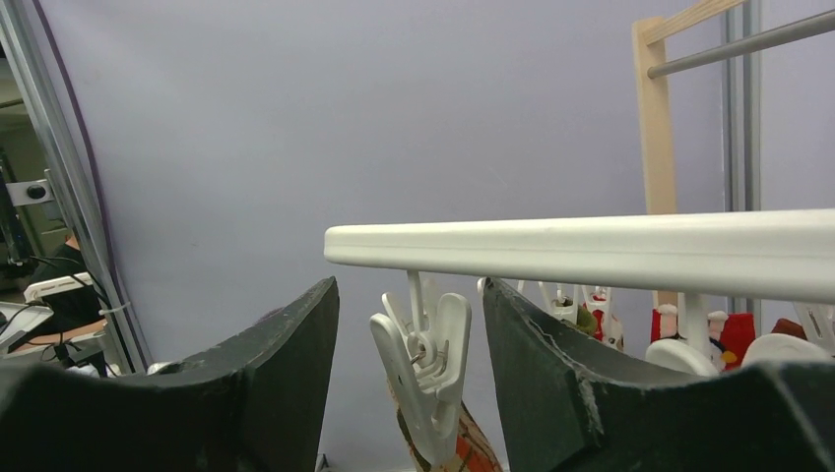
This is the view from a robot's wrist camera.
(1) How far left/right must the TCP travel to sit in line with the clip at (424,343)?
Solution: right: 0.5 centimetres
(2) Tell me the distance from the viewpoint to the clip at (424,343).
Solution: approximately 13.3 centimetres
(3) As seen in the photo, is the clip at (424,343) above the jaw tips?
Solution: no
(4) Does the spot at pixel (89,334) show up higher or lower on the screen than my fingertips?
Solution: lower
